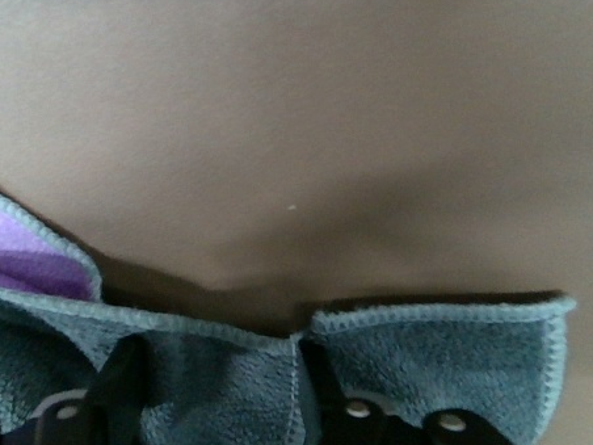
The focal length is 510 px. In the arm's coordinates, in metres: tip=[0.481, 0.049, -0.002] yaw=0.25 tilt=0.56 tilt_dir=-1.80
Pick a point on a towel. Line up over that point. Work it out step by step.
Towel: pixel (3, 293)
Where the gripper would land: (221, 358)
Error right in the picture ≈ -0.065 m
Error up in the picture ≈ 0.026 m
Picture right, in the arm's axes = (cos(yaw), sin(yaw)) = (cos(0.25), sin(0.25)) = (0.969, 0.247)
Picture up, in the arm's axes = (-sin(yaw), cos(yaw)) = (-0.247, 0.969)
Move = error right × picture right + error up × picture up = -0.065 × (0.969, 0.247) + 0.026 × (-0.247, 0.969) = (-0.069, 0.009) m
Goal = tip + move = (0.481, 0.049) + (-0.069, 0.009) = (0.412, 0.058) m
Distance to move = √((-0.069)² + 0.009²) = 0.070 m
Lined up to begin with (within 0.02 m)? 0.070 ≥ 0.02, so no
